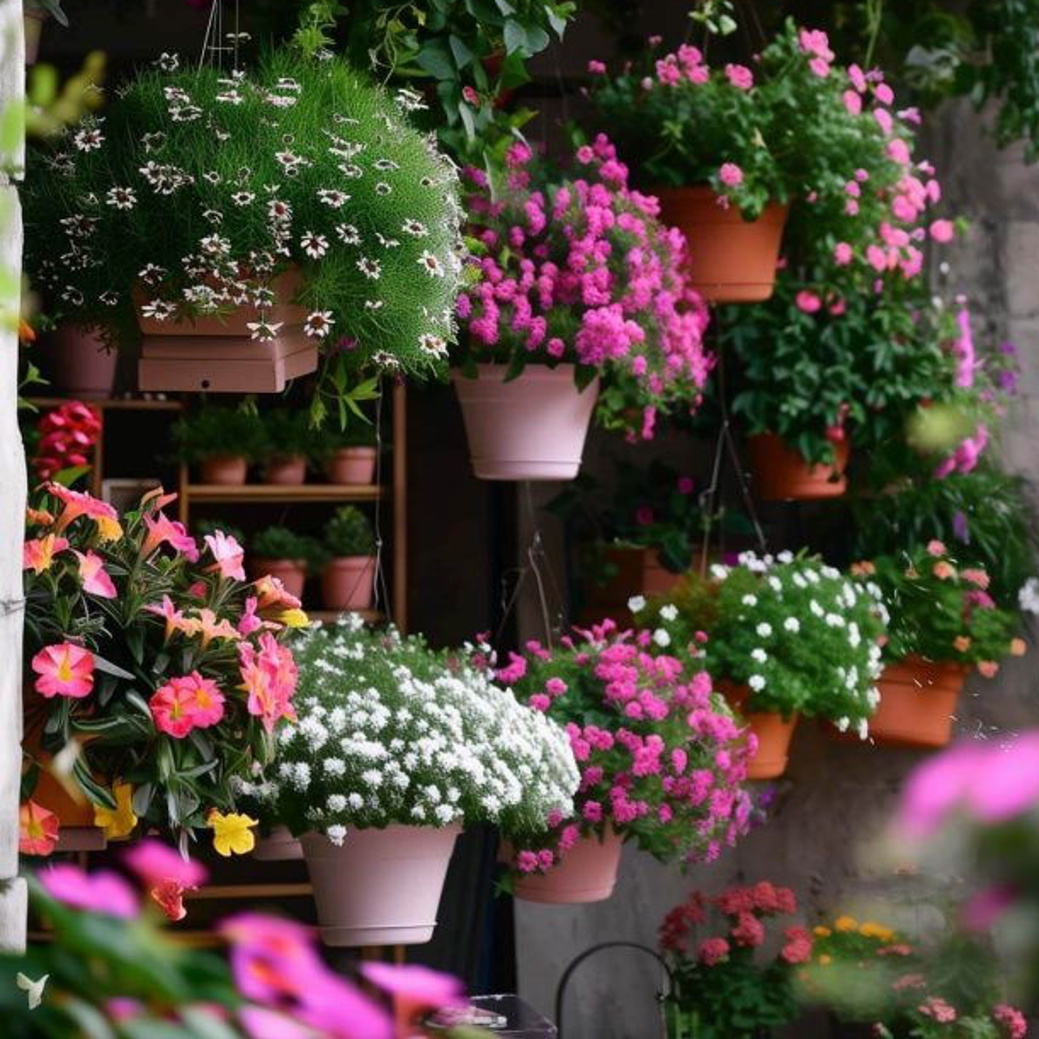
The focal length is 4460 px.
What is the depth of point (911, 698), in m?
9.172
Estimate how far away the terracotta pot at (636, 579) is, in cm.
946.1
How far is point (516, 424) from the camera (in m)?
7.230
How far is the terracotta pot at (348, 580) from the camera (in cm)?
985.2
